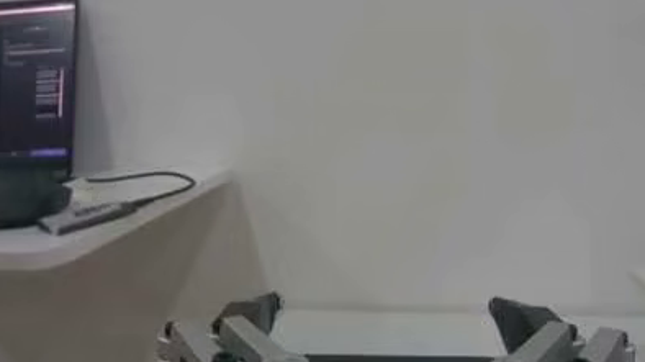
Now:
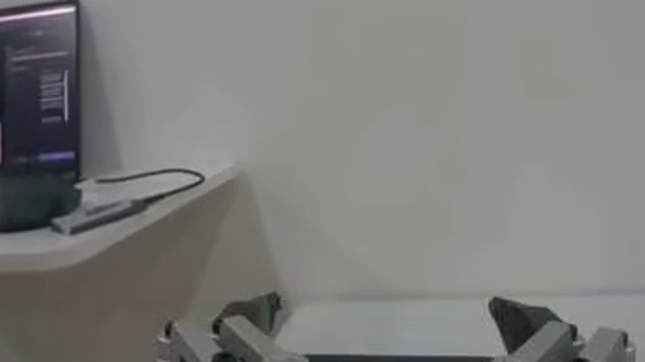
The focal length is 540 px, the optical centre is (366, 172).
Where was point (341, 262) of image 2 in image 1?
[328, 271]
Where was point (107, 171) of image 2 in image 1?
[98, 170]
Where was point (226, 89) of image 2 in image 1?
[222, 93]
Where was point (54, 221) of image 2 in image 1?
[42, 221]
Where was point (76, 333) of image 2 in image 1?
[59, 329]
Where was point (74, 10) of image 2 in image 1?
[73, 7]
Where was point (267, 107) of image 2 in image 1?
[262, 113]
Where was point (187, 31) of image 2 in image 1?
[185, 35]
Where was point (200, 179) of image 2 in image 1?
[191, 183]
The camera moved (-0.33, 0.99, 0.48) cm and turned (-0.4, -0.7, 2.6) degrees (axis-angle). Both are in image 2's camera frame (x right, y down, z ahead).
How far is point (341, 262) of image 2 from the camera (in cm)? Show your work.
Match in image 1: (328, 271)
Lens distortion: small
Corrected for the turn = (328, 271) rotated by (0.4, 0.7, -2.6) degrees = (339, 269)
Disparity in y = 269 - 262 = 7 px, too small to triangulate
Depth by eye ≈ 74.8 cm
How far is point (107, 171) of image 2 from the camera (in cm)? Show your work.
Match in image 1: (98, 170)
Lens distortion: small
Corrected for the turn = (98, 170) rotated by (0.4, 0.7, -2.6) degrees = (106, 178)
Disparity in y = 178 - 171 = 7 px, too small to triangulate
Depth by eye ≈ 79.1 cm
